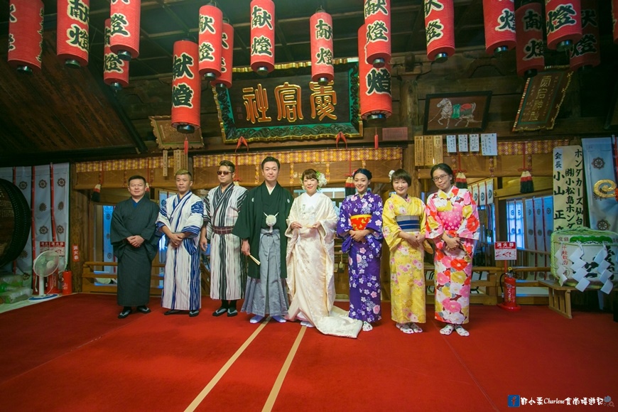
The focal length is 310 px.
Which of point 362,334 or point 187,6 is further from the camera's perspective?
point 187,6

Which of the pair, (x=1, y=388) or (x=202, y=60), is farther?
(x=202, y=60)

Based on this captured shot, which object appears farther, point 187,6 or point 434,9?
point 187,6

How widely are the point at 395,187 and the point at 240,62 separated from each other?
4471 mm

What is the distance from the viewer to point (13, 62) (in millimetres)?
3916

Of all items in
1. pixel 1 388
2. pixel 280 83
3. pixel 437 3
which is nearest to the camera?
pixel 1 388

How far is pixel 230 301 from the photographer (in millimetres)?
4629

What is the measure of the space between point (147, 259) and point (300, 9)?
4682 millimetres

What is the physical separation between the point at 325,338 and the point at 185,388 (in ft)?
5.35

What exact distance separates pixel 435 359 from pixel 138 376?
9.31 feet

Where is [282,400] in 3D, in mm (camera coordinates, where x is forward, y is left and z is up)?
(2396, 209, -1523)

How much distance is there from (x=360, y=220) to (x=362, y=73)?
84.2 inches

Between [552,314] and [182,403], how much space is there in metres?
5.07

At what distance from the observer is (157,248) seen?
16.1 feet

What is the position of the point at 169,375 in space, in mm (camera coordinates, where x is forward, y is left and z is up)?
(2803, 1279, -1553)

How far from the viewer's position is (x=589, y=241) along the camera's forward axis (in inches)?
171

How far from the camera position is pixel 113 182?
250 inches

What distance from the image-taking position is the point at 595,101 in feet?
18.3

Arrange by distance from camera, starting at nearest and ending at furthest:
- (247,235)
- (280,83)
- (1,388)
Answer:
(1,388) < (247,235) < (280,83)

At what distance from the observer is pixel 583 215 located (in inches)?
195

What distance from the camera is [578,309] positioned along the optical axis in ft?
15.8

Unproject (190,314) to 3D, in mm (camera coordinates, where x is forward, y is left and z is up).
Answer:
(4570, 1779, -1619)

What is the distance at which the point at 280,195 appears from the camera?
442 centimetres
